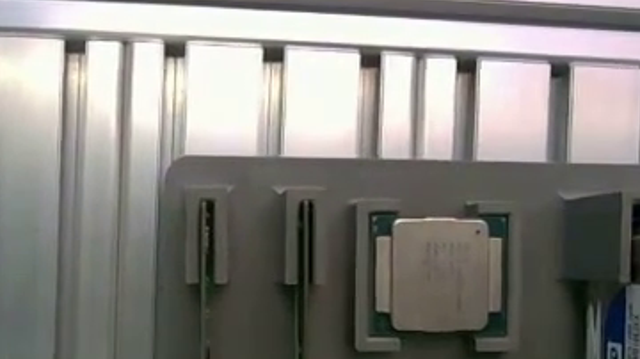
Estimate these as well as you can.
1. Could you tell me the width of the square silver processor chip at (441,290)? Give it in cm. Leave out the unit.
3.7
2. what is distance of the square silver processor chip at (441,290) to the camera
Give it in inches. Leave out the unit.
10.5
